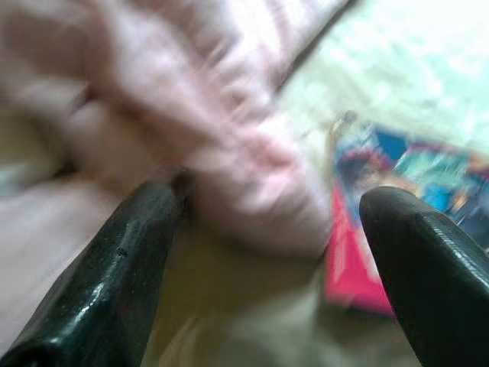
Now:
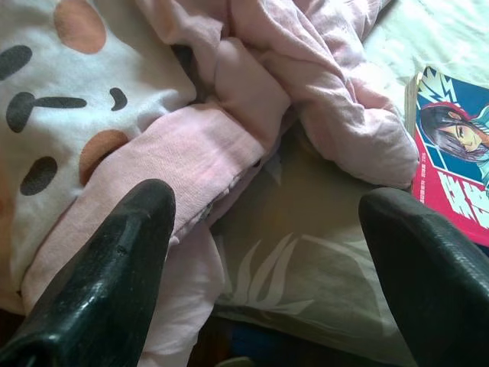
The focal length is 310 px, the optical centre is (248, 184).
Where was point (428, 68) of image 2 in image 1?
[349, 113]
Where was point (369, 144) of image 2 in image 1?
[269, 215]
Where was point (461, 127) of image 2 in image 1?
[379, 177]
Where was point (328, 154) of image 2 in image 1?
[226, 227]
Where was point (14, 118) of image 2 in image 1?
out of view
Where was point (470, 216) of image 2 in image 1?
hidden
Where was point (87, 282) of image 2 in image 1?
on the gripper
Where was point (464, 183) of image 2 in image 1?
hidden
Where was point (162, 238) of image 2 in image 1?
on the gripper
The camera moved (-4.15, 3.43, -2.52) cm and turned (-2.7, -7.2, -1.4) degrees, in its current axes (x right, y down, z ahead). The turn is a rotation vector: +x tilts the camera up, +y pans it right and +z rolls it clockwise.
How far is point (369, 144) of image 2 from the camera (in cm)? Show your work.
Same point in image 1: (269, 215)
Lens distortion: small
Corrected for the turn = (269, 215) rotated by (2.7, 7.2, 1.4) degrees = (308, 202)
Parallax in x = 308 - 369 = -61 px
Pixels from centre = 308 - 248 = 60 px
Depth = (focal length · move right - pixels from centre · move ahead) / parallax = (310 · (-4.15) - 60 · (-2.52)) / (-61) = (-1286.5 - (-151.2)) / (-61) = -1135.3 / (-61) = 18.6 cm
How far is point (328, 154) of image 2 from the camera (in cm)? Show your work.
Same point in image 1: (226, 227)
Lens distortion: small
Corrected for the turn = (226, 227) rotated by (2.7, 7.2, 1.4) degrees = (264, 212)
Parallax in x = 264 - 328 = -64 px
Pixels from centre = 264 - 248 = 16 px
Depth = (focal length · move right - pixels from centre · move ahead) / parallax = (310 · (-4.15) - 16 · (-2.52)) / (-64) = (-1286.5 - (-40.32)) / (-64) = -1246.18 / (-64) = 19.5 cm
